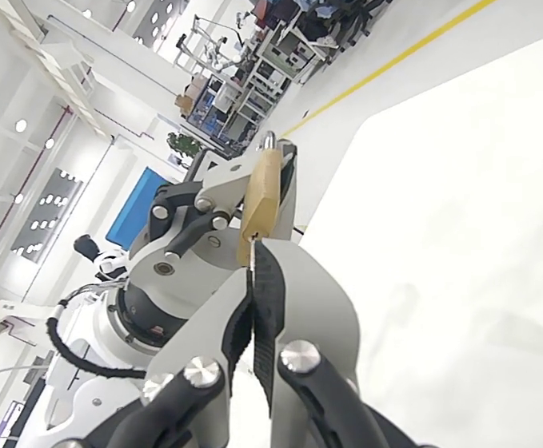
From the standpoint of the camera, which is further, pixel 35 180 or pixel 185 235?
pixel 35 180

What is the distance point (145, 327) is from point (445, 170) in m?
0.34

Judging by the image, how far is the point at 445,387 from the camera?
0.28 metres

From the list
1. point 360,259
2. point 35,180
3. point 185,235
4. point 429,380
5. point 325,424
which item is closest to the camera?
point 325,424

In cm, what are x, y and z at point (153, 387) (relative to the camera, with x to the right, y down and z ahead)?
(-2.9, 4.1, 9.1)

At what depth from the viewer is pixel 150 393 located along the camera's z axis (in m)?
0.09

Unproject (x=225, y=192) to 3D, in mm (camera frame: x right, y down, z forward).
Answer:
(-24, -18, 216)

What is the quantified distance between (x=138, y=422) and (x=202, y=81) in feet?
22.57

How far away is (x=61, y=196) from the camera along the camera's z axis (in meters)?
6.60

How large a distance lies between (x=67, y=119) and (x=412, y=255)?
7586 mm

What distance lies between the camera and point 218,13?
270.23 inches

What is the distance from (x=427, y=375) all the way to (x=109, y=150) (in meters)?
7.36

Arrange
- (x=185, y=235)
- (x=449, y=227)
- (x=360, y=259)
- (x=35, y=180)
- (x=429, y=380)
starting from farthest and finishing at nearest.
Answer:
(x=35, y=180)
(x=360, y=259)
(x=449, y=227)
(x=429, y=380)
(x=185, y=235)

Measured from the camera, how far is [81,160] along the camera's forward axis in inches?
265.85

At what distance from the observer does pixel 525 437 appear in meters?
0.21

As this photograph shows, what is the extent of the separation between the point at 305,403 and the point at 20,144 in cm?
729.0

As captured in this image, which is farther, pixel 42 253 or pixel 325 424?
pixel 42 253

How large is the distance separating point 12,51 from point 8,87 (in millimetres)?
492

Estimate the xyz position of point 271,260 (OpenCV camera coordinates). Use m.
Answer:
(0.001, 0.013, 0.134)

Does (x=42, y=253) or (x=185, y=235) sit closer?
(x=185, y=235)

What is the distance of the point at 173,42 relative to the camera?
22.099 ft

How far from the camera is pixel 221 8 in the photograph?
6.88 meters

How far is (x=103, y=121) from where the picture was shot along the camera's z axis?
6.78 meters
